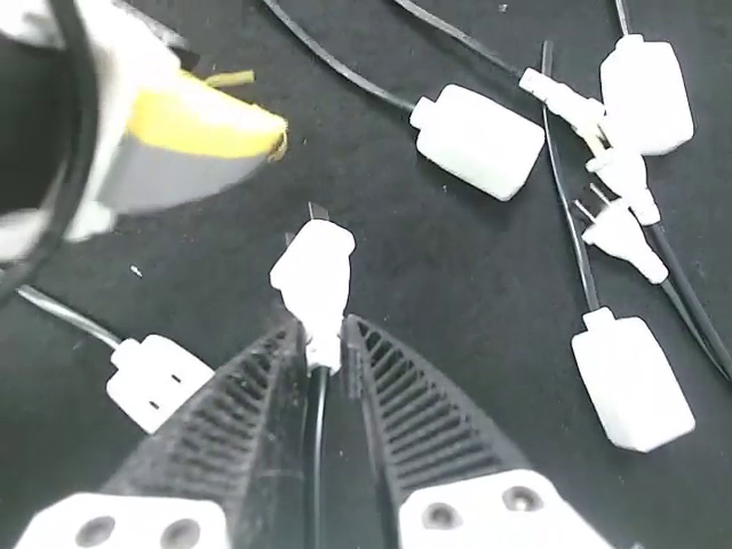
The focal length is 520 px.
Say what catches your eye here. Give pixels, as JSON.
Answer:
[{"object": "cable", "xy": [317, 424]}]

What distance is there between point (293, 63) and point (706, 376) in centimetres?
23.4

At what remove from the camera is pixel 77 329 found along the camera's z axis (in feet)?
0.677

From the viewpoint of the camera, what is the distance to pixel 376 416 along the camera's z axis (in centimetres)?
9.7

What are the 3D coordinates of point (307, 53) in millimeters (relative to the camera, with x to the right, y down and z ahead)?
(-24, -97, 236)

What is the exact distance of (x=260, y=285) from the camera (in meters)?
0.218

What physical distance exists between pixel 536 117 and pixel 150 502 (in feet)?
0.752

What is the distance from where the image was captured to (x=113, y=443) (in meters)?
0.201

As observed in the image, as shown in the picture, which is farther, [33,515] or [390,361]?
[33,515]

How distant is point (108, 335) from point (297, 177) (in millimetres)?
100

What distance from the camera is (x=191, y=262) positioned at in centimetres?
21.6

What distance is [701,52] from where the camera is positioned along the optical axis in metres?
0.262

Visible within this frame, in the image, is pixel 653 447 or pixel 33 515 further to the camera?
pixel 653 447

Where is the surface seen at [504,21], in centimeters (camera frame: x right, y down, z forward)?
(6.9, -11.8, 25.0)

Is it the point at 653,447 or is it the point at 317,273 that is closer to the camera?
the point at 317,273

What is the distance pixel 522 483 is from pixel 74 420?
0.184 metres

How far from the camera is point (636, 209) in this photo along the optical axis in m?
0.234

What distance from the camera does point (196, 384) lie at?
20.4 centimetres
